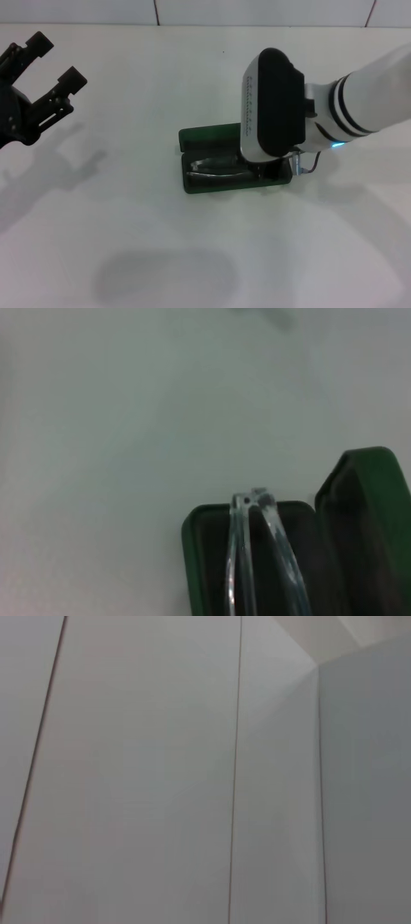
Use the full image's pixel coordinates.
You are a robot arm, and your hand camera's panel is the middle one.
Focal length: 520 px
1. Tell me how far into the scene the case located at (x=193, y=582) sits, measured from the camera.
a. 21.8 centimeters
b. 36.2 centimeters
a
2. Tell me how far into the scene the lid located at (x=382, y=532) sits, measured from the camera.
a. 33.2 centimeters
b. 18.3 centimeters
b
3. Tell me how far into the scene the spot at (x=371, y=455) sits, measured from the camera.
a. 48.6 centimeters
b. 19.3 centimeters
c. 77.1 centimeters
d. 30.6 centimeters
b
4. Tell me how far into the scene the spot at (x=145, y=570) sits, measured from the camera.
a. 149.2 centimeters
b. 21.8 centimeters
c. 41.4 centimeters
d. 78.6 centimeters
b
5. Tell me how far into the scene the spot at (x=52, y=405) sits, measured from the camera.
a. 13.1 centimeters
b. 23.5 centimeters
b
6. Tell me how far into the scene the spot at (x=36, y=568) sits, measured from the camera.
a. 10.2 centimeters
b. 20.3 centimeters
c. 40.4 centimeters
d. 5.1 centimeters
b
